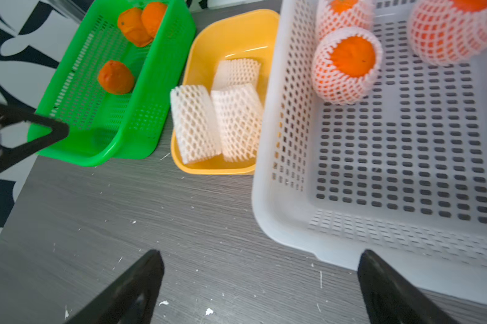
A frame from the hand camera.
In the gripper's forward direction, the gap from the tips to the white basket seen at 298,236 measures 6 centimetres.
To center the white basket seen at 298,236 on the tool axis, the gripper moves 3 centimetres to the right and 5 centimetres down.
